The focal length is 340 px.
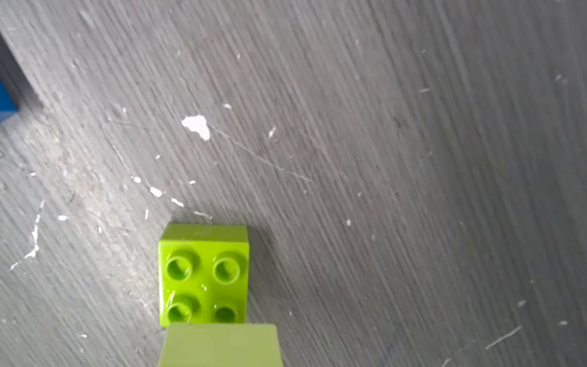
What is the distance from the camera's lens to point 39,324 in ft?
0.42

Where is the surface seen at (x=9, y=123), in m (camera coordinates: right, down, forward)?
(-0.105, -0.021, 0.113)

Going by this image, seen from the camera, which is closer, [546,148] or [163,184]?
[163,184]

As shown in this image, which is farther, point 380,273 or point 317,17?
point 380,273

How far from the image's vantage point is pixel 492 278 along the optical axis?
15.5 centimetres

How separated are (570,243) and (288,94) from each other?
126 mm

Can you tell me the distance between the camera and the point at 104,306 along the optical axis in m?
0.13

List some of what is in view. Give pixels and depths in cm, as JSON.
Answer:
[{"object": "pale yellow-green brick", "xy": [220, 365], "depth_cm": 8.0}, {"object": "lime brick", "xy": [203, 273], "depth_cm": 11.4}]

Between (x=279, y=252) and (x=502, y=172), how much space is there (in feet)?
0.29

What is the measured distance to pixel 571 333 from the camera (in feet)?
0.54

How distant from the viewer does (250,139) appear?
129 millimetres

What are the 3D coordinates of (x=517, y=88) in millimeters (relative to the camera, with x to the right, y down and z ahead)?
(77, -31, 142)

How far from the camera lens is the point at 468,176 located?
14.5cm

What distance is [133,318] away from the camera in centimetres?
13.3

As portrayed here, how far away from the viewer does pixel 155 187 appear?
0.13 m

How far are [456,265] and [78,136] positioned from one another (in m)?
0.15

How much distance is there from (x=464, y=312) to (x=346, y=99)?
0.10 meters
